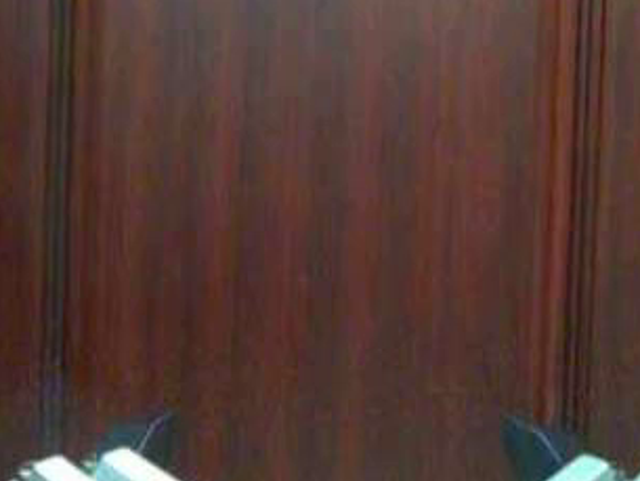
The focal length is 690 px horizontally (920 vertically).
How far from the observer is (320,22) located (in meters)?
0.542

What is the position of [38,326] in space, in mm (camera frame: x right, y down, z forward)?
(-237, 54, 573)

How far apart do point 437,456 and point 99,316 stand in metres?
0.290

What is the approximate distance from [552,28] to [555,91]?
3.7 centimetres

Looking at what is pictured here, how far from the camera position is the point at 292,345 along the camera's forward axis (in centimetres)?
55.6

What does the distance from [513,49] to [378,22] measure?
0.346ft

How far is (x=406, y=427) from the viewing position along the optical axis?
0.549 metres

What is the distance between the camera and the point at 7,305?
575 mm

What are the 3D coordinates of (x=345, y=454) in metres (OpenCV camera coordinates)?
(0.021, 0.129, 0.556)

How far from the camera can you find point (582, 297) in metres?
0.530

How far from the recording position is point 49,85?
1.852 feet

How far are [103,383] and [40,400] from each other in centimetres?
5.6

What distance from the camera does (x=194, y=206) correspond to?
21.99 inches

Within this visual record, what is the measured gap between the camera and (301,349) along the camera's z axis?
55.5cm

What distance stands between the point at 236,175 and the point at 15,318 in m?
0.211

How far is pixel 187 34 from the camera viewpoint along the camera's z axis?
553 millimetres

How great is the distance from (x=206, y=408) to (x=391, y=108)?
0.779 feet

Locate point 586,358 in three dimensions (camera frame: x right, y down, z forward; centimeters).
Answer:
(20.6, 6.7, 53.1)
